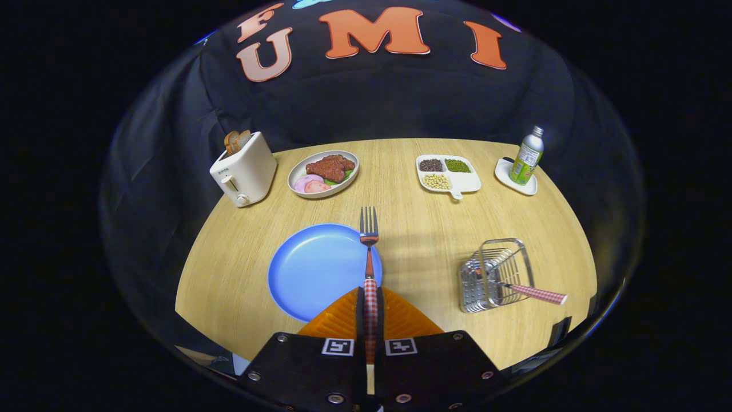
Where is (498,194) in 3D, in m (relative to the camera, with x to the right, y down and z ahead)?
(0.306, -0.053, 0.375)

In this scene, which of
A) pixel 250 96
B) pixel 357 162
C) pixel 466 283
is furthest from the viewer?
pixel 250 96

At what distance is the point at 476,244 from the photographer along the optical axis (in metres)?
0.30

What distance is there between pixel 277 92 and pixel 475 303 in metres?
0.93

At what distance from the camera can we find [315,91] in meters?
0.53

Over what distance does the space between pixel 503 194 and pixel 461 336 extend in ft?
1.42

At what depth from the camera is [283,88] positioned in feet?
1.67

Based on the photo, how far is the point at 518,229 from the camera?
0.30m

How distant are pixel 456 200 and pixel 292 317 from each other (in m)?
0.41

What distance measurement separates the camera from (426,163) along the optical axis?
457 mm

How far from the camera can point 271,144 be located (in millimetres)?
759

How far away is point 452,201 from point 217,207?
2.283ft

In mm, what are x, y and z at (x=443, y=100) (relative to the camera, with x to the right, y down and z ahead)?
(255, -457, 509)

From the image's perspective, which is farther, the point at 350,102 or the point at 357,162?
the point at 350,102

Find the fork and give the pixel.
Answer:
(369, 252)

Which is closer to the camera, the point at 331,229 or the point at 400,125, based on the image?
the point at 331,229

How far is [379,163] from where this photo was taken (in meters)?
0.51

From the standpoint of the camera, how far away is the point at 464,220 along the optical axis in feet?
1.12
